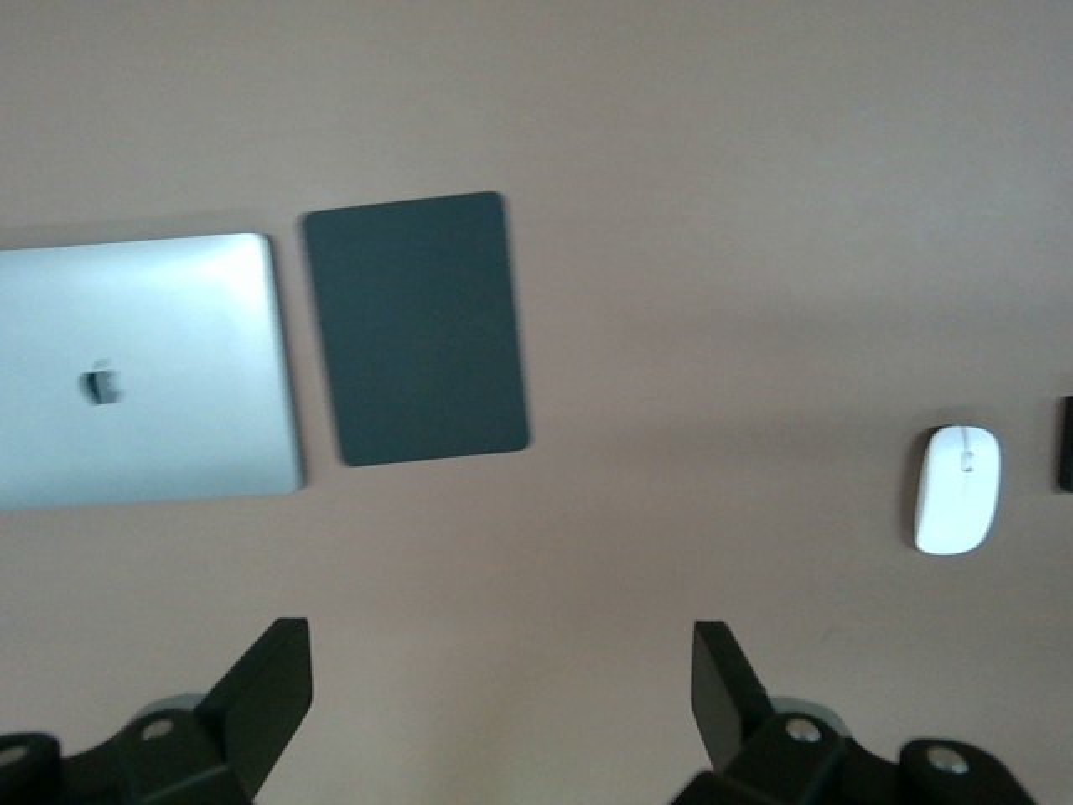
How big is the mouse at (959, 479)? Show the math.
Real size ≈ 11.1 cm
Edge pixels: (950, 553), (966, 425)
Size in pixels = √((966 - 950)² + (553 - 425)²) = 129 px
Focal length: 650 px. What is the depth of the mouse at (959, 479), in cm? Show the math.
Depth = focal length × real size / size in pixels = 650 × 11.1 / 129 = 55.9 cm
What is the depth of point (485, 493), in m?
0.551
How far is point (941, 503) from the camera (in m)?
0.531
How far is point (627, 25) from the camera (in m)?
0.475
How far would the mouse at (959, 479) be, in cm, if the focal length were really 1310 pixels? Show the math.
Depth = focal length × real size / size in pixels = 1310 × 11.1 / 129 = 112.7 cm
